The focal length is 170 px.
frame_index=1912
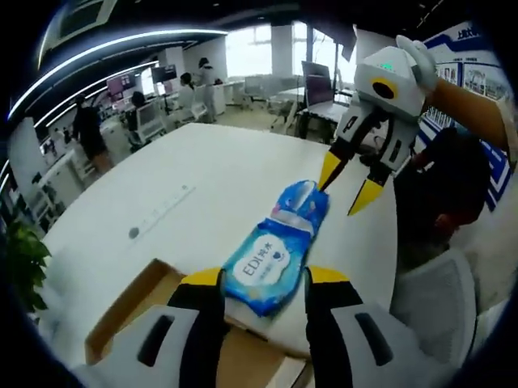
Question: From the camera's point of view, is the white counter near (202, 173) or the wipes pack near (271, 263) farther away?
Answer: white counter

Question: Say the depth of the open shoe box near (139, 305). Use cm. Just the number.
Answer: 20.4

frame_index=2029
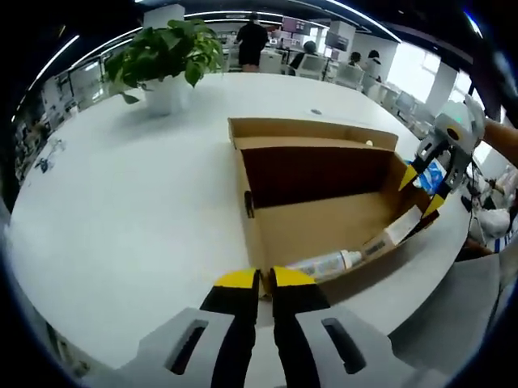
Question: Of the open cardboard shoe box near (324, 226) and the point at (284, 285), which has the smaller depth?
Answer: point at (284, 285)

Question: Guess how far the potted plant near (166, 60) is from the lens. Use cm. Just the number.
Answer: 26.6

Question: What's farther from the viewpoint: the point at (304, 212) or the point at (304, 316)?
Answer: point at (304, 212)

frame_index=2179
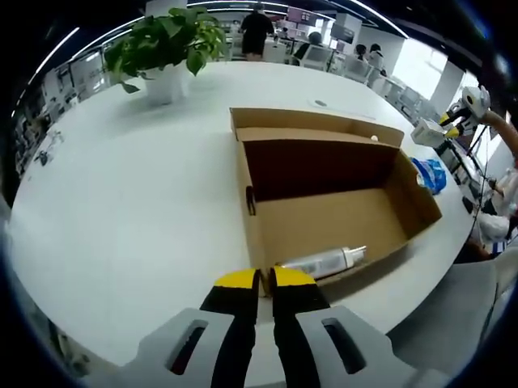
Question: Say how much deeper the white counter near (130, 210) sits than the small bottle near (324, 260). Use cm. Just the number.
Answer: 3.0

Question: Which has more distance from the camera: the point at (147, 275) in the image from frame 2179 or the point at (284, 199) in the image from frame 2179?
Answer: point at (284, 199) in the image from frame 2179

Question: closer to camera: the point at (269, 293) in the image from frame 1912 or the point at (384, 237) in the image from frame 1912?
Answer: point at (269, 293) in the image from frame 1912

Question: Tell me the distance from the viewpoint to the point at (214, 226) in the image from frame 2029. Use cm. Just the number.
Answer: 22.3

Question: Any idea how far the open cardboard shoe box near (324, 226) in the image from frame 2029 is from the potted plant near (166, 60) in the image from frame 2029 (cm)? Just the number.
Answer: 49.1

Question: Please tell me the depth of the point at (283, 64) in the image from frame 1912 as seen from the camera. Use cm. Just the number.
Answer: 370.8

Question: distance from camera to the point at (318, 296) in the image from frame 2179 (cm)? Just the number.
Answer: 7.2

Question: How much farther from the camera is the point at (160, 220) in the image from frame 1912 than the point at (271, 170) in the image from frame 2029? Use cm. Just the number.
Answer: 16.2

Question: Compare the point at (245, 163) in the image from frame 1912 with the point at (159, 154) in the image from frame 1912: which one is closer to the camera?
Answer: point at (245, 163) in the image from frame 1912

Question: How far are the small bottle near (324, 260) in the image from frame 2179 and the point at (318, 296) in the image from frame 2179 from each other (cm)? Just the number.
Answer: 11.1

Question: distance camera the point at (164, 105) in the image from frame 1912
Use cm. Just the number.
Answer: 284.0

